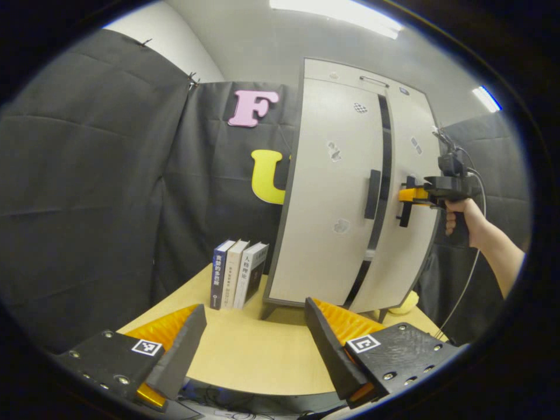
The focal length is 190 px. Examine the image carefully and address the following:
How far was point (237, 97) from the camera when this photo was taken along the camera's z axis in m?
0.976

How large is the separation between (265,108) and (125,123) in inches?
31.84

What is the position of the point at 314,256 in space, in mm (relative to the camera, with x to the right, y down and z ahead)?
(104, 154, 531)

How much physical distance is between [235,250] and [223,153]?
67.7 cm

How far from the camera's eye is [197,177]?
36.79 inches

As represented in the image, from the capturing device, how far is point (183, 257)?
3.107ft

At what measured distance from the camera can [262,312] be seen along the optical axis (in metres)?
0.612

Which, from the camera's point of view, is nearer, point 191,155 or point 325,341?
point 325,341

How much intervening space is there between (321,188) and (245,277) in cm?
41.9

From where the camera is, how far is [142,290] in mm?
693

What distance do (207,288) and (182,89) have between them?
134.3 cm

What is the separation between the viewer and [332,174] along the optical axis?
50.1cm

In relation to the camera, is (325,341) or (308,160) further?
(308,160)

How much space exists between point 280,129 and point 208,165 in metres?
0.478

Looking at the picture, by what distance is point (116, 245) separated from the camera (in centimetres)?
57.2

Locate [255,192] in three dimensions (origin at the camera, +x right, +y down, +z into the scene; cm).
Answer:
(-12.9, -10.6, 99.7)

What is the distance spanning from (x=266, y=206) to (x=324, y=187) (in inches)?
21.04

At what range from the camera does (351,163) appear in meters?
0.495

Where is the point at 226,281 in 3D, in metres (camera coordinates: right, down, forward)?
(-0.178, 0.280, 0.576)

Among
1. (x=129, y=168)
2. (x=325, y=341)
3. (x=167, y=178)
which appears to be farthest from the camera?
(x=167, y=178)

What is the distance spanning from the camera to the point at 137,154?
65.9 cm

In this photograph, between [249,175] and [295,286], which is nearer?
[295,286]

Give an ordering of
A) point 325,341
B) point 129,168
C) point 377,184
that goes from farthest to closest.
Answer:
point 129,168 → point 377,184 → point 325,341
